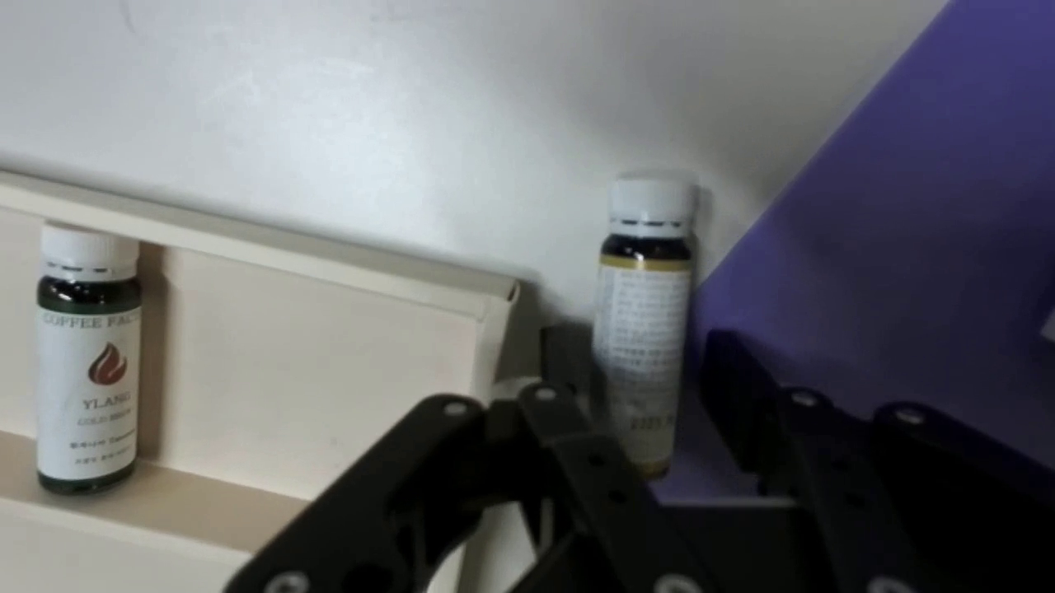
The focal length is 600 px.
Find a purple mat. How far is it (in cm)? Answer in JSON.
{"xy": [906, 207], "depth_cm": 16.1}
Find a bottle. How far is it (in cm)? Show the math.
Location: (642, 321)
Endpoints: (593, 320), (685, 330)
Apparent size = sqrt((685 - 593)**2 + (330 - 320)**2) = 93 px
Physical size ~ 2.3 cm
Distance from the camera = focal length * physical size / apparent size = 600 * 2.3 / 93 = 14.8 cm
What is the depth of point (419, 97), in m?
0.164
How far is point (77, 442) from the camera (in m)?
0.171
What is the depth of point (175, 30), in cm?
16.4
